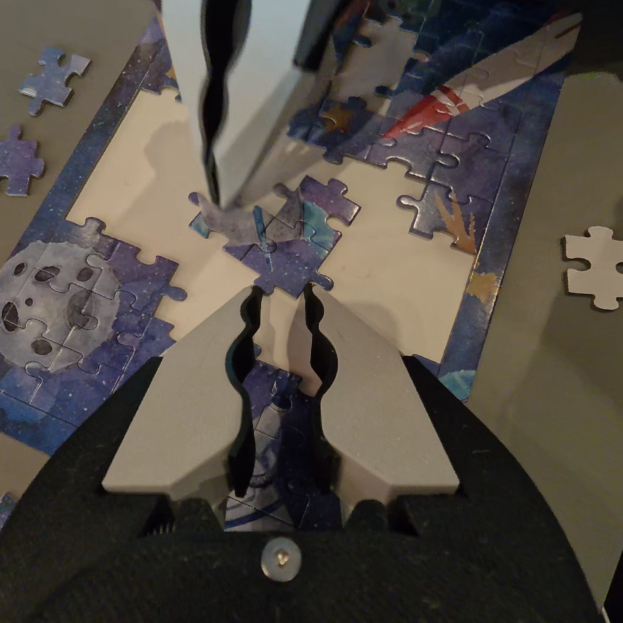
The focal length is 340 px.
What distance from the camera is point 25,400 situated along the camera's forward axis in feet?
0.44

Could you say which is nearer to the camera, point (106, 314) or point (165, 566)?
point (165, 566)

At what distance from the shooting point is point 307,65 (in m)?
0.11

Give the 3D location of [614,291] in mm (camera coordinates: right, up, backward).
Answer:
(130, 8, -159)

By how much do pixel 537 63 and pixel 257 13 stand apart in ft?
0.52

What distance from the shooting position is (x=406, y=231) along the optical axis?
0.537ft

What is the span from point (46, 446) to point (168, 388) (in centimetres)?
9.7

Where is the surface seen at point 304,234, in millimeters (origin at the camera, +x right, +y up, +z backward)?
(-4, 35, -161)

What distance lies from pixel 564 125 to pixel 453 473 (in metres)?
0.19

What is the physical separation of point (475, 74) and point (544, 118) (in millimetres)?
42

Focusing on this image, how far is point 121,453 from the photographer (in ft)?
0.21

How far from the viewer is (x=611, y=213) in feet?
0.56

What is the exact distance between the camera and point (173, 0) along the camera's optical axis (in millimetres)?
116

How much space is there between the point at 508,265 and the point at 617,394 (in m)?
0.07

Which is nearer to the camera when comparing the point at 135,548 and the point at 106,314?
the point at 135,548

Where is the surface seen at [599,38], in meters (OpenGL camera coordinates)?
(0.147, 0.140, -0.196)

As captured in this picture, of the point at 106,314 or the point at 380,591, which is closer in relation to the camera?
the point at 380,591

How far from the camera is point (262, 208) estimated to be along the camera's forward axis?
6.45 inches

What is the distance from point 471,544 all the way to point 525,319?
124 mm

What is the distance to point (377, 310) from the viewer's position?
153 mm

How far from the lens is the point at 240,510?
128 millimetres
